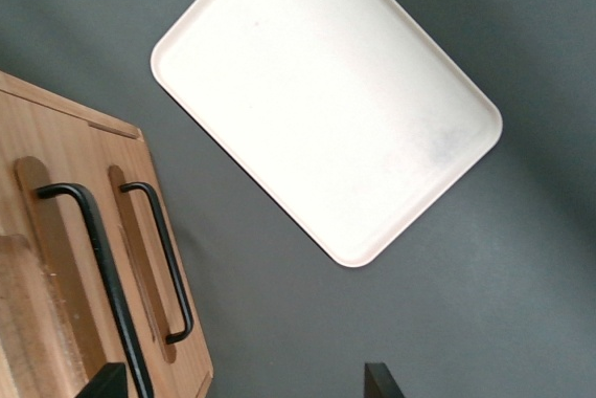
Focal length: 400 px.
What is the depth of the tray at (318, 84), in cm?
48.1
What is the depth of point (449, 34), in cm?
48.0
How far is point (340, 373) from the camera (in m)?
0.542
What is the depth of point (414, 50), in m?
0.485
